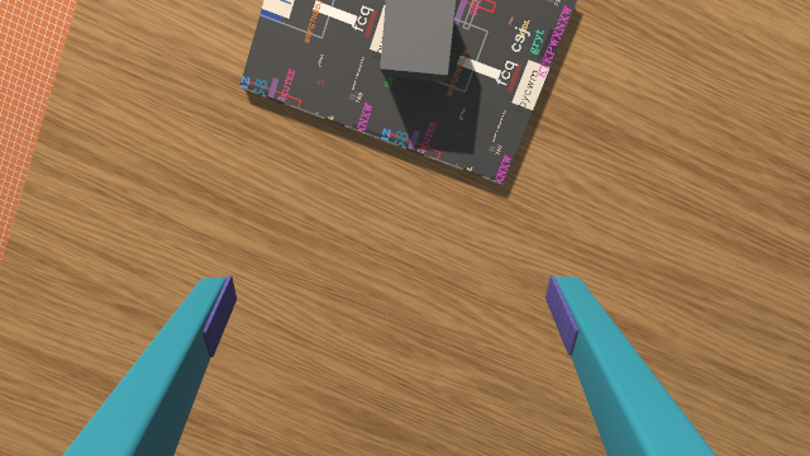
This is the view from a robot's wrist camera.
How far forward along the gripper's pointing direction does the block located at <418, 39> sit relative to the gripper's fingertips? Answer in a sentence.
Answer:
Looking down the gripper's axis, the fingertips are behind the block located at <418, 39> by 19.7 cm.
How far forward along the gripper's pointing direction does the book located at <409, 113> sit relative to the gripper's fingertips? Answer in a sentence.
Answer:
Looking down the gripper's axis, the fingertips are behind the book located at <409, 113> by 21.7 cm.
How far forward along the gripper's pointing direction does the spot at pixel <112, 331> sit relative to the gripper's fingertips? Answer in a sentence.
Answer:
Looking down the gripper's axis, the fingertips are behind the spot at pixel <112, 331> by 18.1 cm.
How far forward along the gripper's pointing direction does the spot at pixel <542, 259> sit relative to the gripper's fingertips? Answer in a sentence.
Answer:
Looking down the gripper's axis, the fingertips are behind the spot at pixel <542, 259> by 18.6 cm.
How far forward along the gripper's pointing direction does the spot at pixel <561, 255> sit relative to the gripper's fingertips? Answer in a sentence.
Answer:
Looking down the gripper's axis, the fingertips are behind the spot at pixel <561, 255> by 18.6 cm.
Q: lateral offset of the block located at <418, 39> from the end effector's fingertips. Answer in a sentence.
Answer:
The left/right displacement of the block located at <418, 39> relative to the tool tip is 1.4 cm to the right.
